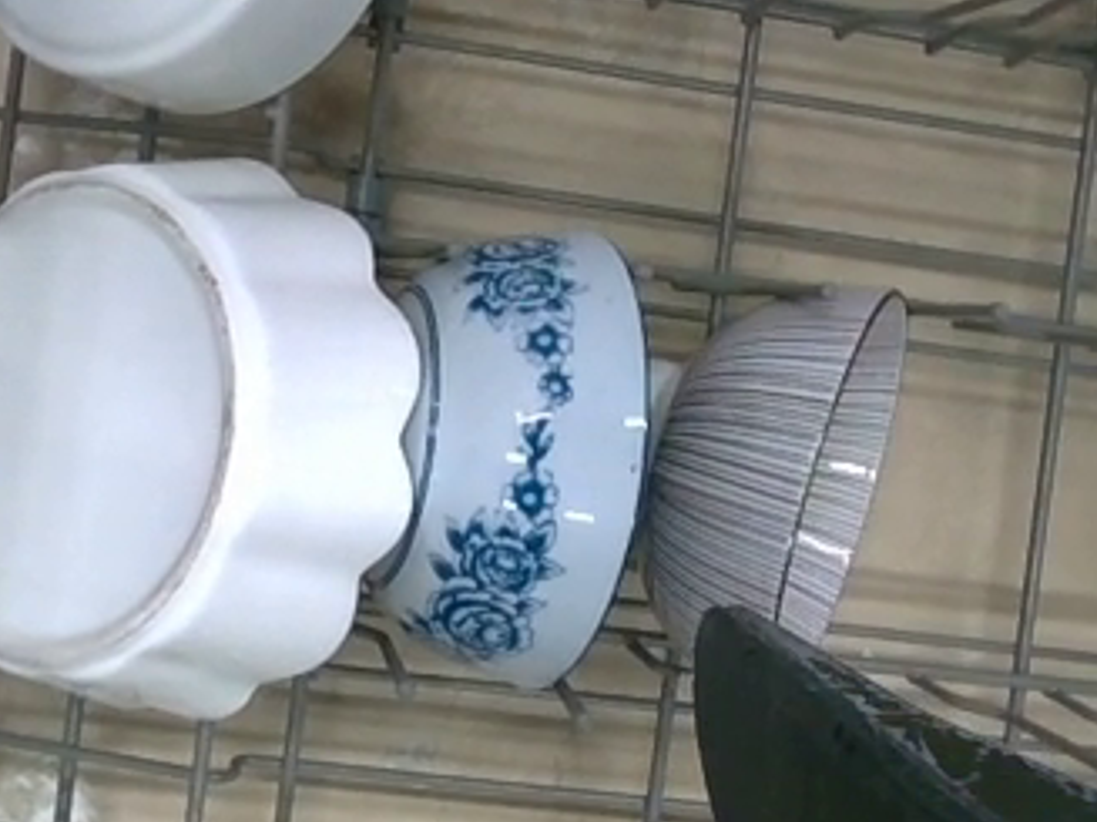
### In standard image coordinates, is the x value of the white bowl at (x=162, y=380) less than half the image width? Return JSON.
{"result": "yes"}

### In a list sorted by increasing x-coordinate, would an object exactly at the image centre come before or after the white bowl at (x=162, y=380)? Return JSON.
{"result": "after"}

